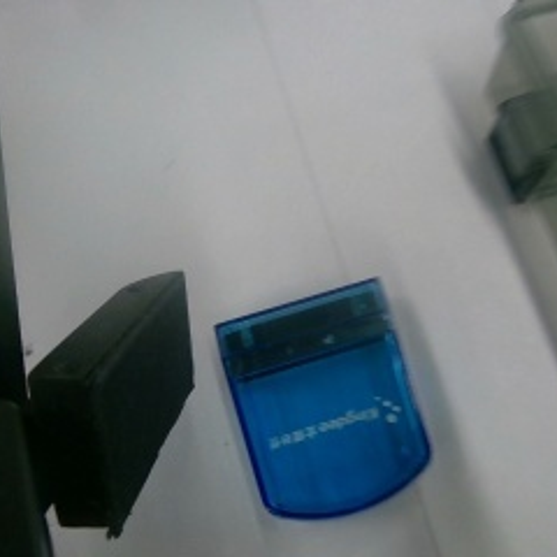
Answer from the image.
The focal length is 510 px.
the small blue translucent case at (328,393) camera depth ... 14.0 cm
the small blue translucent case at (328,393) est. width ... 4.8 cm
